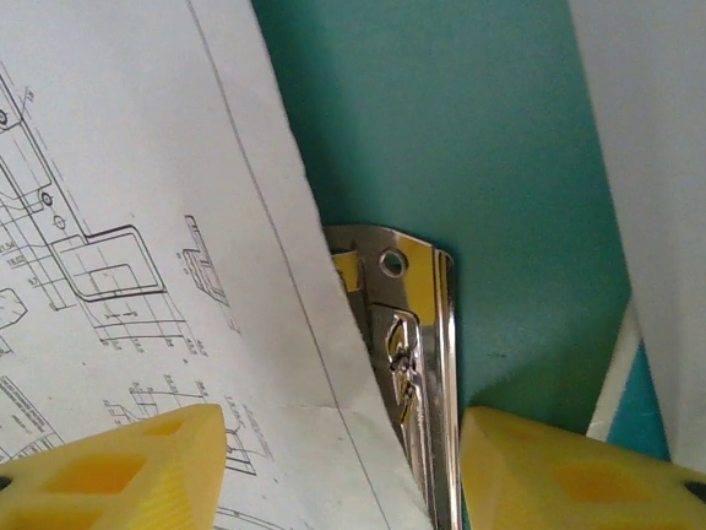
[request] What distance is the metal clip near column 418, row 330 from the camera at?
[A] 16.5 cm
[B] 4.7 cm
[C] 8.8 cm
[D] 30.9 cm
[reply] [C] 8.8 cm
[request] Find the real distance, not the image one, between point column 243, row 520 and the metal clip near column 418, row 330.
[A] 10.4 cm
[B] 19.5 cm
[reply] [A] 10.4 cm
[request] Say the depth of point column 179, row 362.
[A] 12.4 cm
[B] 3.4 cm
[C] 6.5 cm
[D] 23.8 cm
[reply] [A] 12.4 cm
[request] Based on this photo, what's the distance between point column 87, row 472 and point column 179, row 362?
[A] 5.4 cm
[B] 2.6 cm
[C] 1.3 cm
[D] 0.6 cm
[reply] [A] 5.4 cm
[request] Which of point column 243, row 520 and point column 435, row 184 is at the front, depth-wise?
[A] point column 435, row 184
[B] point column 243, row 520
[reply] [A] point column 435, row 184
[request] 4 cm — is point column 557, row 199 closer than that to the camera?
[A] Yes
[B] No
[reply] [B] No
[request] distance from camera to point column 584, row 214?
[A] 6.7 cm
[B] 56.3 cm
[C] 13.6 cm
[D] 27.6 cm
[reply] [A] 6.7 cm
